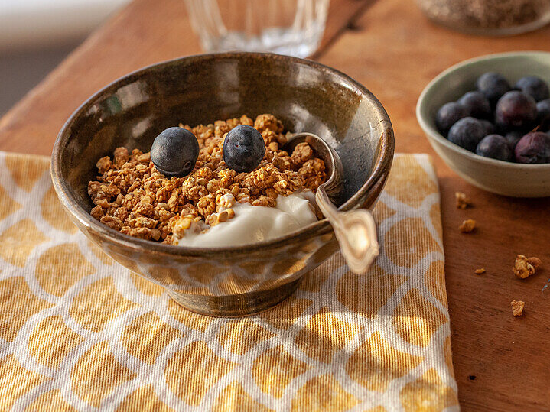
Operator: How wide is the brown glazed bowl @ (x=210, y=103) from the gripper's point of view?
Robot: 14.4 cm
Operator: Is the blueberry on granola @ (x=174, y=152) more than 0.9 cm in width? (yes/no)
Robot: yes
